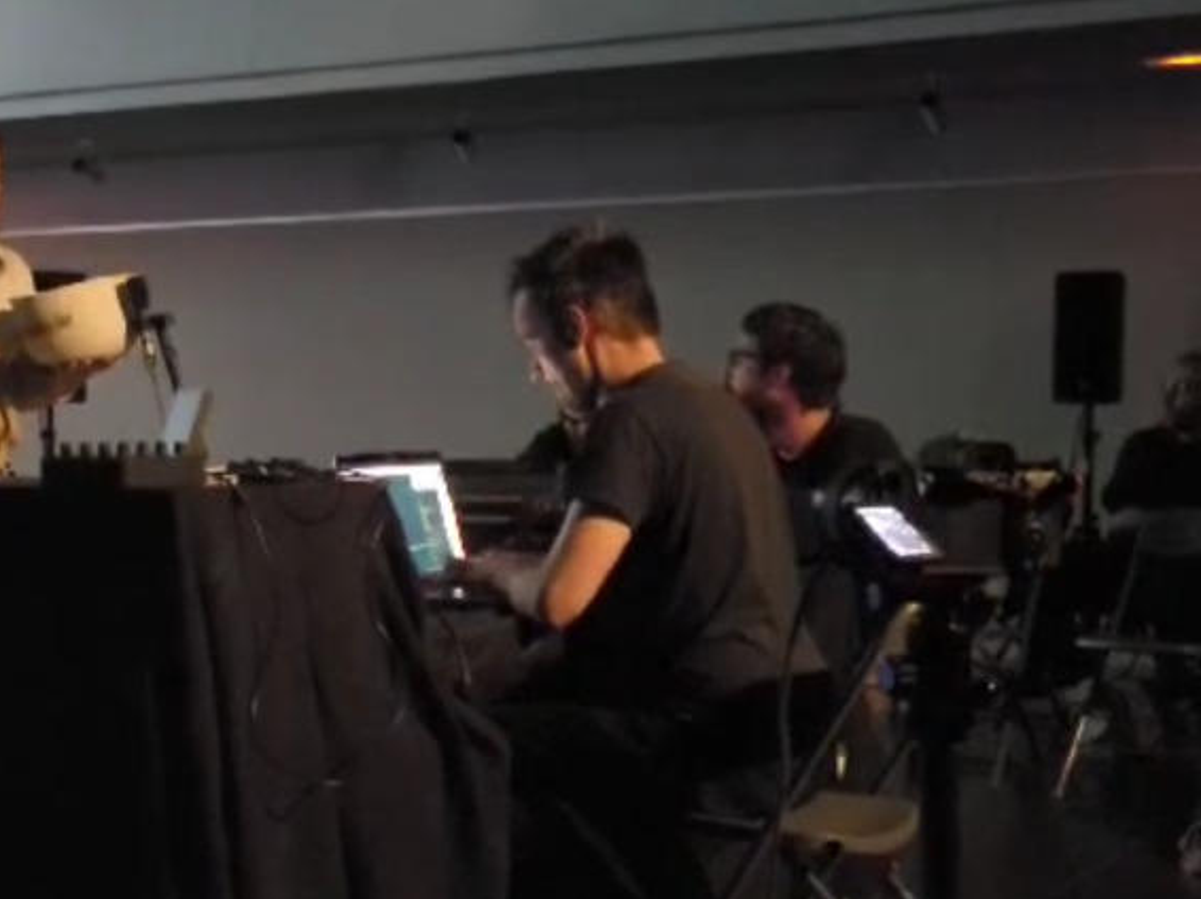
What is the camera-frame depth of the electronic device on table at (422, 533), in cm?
354.3
